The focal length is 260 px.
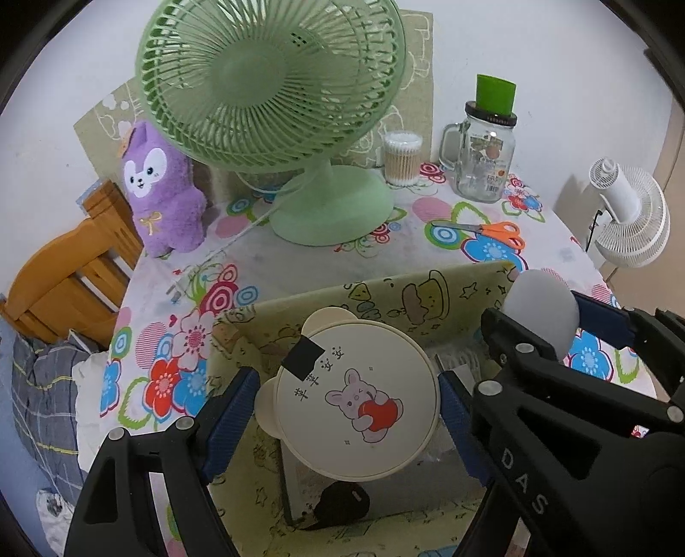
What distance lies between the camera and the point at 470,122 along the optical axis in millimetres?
255

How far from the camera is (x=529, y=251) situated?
0.274 meters

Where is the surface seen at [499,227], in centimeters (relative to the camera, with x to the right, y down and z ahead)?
(20.7, -9.8, 30.3)

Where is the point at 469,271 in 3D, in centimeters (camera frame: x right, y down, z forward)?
(7.7, -1.8, 15.0)

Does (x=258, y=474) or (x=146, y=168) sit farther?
(x=146, y=168)

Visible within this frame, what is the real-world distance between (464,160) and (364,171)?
0.150m

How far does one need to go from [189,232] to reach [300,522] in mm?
373

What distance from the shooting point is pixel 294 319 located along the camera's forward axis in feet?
0.516

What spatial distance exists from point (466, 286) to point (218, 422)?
15.3 cm

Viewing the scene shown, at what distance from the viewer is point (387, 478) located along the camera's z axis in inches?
6.29

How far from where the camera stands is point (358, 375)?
0.111 m

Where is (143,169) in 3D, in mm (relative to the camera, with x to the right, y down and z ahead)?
(-278, -179, 248)

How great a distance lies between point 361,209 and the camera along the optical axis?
0.318 meters

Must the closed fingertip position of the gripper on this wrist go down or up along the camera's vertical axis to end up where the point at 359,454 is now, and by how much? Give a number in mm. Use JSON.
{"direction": "down", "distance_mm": 29}

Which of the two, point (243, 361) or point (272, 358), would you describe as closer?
point (243, 361)

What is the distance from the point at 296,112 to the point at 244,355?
0.570 ft

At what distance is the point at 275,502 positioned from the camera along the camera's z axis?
131mm

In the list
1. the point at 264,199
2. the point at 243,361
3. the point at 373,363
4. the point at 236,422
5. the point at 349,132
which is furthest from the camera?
the point at 264,199

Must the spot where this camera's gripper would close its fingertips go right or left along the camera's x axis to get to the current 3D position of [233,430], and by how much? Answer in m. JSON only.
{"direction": "left", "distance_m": 0.039}

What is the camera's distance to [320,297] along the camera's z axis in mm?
148

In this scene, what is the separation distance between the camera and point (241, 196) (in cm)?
40.7

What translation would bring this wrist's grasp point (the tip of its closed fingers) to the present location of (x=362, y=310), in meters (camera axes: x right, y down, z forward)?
(0.010, -0.028, 0.028)

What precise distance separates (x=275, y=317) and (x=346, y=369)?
2.40 inches

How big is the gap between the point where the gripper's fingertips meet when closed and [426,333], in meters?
0.085

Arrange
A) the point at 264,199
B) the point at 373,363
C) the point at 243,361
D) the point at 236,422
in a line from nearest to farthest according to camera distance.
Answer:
the point at 236,422
the point at 373,363
the point at 243,361
the point at 264,199

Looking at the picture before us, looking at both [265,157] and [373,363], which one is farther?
[265,157]

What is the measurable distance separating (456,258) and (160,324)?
0.368 meters
